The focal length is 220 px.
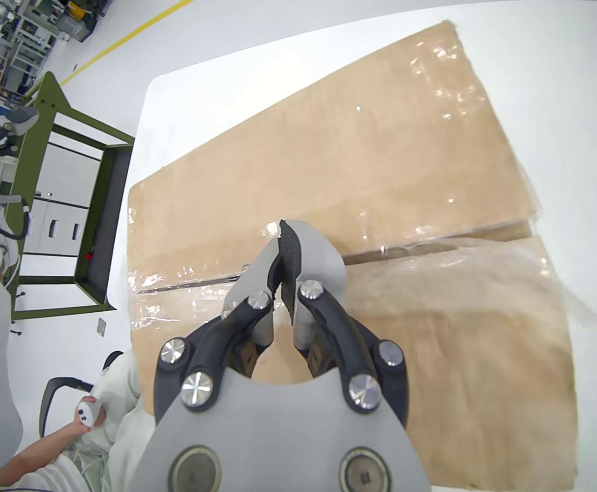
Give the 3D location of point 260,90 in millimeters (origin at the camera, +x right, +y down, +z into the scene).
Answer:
(-48, -256, 378)

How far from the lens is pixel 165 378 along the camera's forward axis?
0.064m

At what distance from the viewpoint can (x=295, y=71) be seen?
0.348 meters

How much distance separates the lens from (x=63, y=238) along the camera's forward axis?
140.4cm

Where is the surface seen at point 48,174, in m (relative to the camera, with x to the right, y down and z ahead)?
(-1.449, -0.380, 1.263)

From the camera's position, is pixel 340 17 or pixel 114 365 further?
pixel 340 17

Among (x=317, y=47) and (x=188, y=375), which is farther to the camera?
(x=317, y=47)

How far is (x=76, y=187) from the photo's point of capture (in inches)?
55.22

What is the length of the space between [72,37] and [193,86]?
4433mm

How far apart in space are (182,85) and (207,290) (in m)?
0.523

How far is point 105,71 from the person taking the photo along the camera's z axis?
90.52 inches

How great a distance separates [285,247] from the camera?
0.114 m

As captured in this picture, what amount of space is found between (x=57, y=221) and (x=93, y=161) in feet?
1.471

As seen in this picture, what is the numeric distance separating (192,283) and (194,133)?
383 millimetres

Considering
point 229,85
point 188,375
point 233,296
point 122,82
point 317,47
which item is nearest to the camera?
point 188,375

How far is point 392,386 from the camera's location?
0.203 feet

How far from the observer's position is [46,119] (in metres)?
0.554
